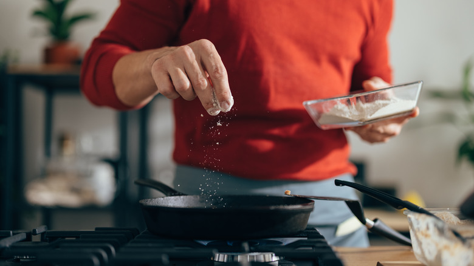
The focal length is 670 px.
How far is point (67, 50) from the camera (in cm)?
256.6
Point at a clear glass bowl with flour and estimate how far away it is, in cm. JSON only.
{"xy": [364, 106], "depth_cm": 115.5}
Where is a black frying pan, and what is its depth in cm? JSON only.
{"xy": [222, 214], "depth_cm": 90.5}
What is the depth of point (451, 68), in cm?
280.5
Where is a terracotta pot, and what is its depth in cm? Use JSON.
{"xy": [62, 53], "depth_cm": 255.6}
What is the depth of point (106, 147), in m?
2.870
